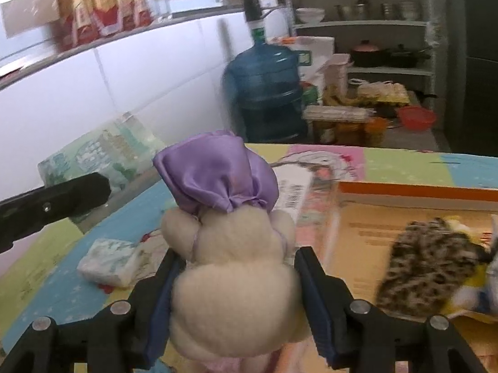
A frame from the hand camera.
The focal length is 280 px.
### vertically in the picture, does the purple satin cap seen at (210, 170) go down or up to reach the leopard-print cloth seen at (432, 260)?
Down.

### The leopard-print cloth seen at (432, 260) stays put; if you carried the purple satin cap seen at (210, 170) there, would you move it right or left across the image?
Right.

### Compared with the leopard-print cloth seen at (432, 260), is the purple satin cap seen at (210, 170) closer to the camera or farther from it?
Closer.

